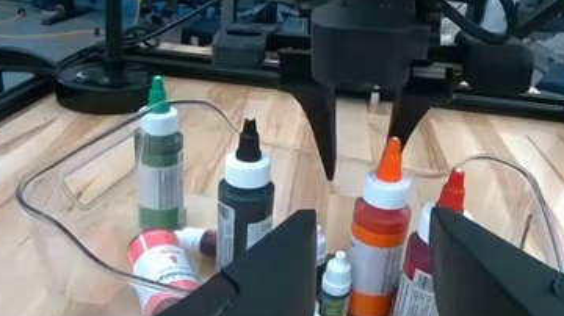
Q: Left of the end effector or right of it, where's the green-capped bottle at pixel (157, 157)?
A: That's left.
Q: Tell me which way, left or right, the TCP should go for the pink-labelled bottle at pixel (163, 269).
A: Pretty sure it's left.
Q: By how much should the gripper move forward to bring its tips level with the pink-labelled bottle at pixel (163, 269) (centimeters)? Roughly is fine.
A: Close to 16 cm.
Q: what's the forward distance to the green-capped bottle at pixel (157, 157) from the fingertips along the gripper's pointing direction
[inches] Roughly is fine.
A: 10 in along the approach axis.
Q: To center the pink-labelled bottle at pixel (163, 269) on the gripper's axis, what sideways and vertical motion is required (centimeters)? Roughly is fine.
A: It's 11 cm left and 12 cm down.
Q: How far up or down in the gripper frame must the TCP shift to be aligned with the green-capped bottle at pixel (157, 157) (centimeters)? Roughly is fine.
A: You'd move 8 cm down.
